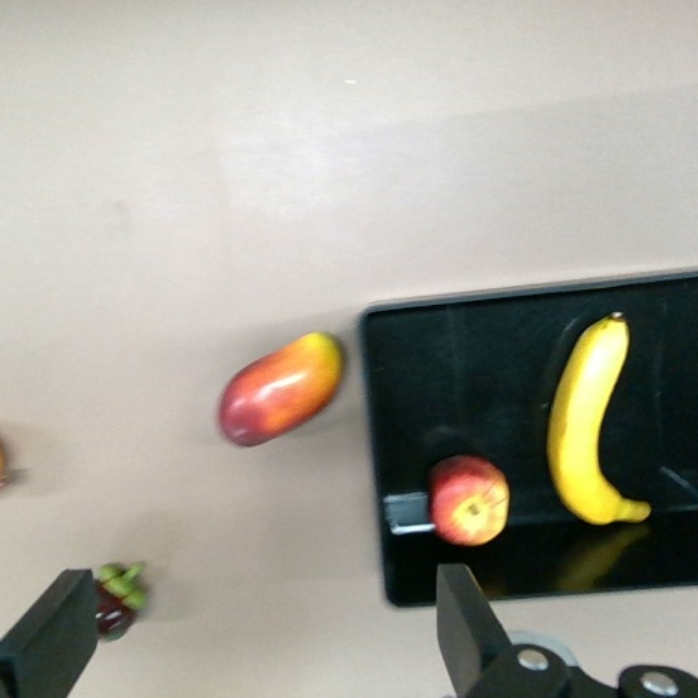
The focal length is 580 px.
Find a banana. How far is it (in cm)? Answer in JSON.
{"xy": [583, 392], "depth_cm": 47.5}
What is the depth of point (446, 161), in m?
0.472
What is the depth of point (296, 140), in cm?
47.4
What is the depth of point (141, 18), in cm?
46.0
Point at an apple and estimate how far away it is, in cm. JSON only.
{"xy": [467, 485], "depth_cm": 47.5}
